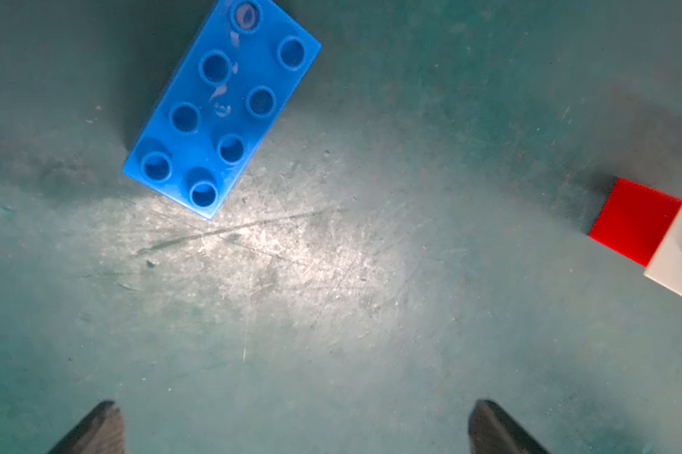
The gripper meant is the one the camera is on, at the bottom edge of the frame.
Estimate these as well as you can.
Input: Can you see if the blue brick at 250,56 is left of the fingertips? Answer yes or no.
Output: yes
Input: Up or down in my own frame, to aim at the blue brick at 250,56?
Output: It has to go up to point at the blue brick at 250,56.
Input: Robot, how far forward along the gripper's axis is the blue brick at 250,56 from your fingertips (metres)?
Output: Approx. 0.060 m.
